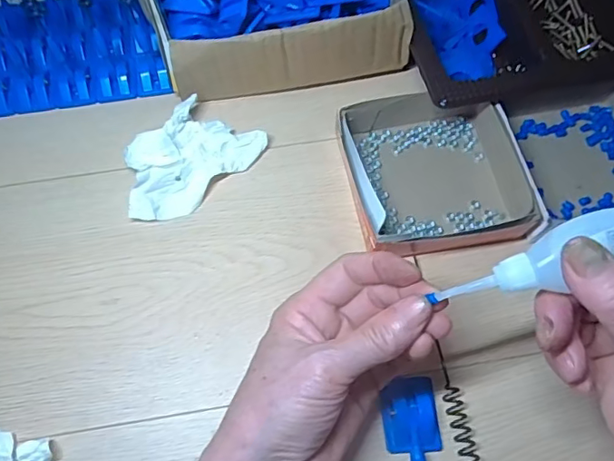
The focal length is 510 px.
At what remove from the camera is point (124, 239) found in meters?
0.378

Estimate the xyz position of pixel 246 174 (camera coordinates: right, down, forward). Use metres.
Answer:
(-0.049, -0.045, 0.407)

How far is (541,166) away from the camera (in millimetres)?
415

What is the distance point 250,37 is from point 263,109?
0.069 metres

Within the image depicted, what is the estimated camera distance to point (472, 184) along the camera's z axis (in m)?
0.407

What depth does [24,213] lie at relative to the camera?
38.9 centimetres

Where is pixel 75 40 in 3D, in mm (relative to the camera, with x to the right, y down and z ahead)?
(-206, -169, 445)

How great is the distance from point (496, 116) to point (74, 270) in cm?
33.2

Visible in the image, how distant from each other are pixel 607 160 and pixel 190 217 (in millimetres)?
331

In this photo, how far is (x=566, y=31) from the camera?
0.466 meters

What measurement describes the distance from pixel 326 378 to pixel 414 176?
210mm

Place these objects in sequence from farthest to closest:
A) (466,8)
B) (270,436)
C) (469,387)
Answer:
(466,8) → (469,387) → (270,436)

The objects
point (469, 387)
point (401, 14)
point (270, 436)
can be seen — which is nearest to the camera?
point (270, 436)

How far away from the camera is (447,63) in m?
0.435

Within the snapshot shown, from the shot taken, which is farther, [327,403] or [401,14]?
[401,14]

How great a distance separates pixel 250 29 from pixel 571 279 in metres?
0.285

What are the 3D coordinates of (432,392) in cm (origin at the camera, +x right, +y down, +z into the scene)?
(8.1, 10.5, 33.6)

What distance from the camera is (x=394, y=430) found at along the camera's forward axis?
1.066 ft

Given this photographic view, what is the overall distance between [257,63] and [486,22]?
0.674ft

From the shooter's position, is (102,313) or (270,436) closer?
(270,436)

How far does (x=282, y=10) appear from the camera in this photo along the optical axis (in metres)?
0.395

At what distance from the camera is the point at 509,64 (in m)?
0.443

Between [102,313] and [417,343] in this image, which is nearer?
[417,343]
